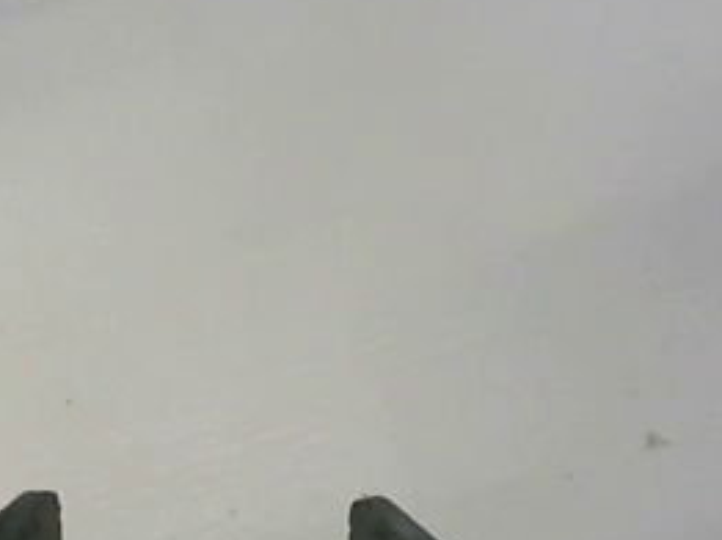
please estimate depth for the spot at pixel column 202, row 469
It's 36.6 centimeters away.
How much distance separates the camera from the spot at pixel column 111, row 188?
43.0 centimeters from the camera.
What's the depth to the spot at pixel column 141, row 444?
Looks like 37.7 centimeters.
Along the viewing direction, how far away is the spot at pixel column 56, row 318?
It's roughly 41.2 centimeters from the lens.
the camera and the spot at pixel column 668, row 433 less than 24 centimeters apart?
no
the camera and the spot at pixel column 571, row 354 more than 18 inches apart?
no
